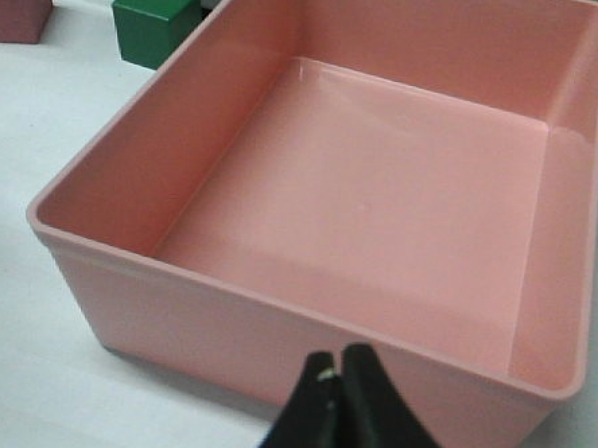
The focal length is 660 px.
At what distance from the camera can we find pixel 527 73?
0.49 metres

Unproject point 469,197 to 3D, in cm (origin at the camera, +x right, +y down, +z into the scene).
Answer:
(11.8, -1.9, 45.4)

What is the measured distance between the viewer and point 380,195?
449 mm

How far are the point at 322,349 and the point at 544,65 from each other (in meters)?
0.32

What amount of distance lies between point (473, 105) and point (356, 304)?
224mm

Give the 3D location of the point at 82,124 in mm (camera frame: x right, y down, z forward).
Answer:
(-154, -71, 484)

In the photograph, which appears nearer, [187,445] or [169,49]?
[187,445]

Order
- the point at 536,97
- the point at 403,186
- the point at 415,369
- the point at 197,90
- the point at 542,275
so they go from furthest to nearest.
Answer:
the point at 536,97, the point at 403,186, the point at 197,90, the point at 542,275, the point at 415,369

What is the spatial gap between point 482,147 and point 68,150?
29.7 cm

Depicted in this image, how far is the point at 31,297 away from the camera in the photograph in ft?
1.25

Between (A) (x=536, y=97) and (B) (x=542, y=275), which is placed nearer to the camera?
(B) (x=542, y=275)

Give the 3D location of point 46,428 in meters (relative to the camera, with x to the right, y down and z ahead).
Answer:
(-0.122, 0.099, 0.332)

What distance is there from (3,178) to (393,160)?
0.26m

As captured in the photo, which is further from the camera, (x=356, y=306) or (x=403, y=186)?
(x=403, y=186)

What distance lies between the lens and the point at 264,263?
404mm

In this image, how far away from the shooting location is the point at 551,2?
45.1cm

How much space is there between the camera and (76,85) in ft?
1.69

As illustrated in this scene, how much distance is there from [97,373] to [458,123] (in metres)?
0.32

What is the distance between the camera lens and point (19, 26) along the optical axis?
533mm

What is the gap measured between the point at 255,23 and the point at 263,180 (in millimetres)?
110

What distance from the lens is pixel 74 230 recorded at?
32.2cm

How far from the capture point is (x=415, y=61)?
51.8 cm

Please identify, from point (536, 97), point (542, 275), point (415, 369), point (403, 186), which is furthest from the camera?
point (536, 97)
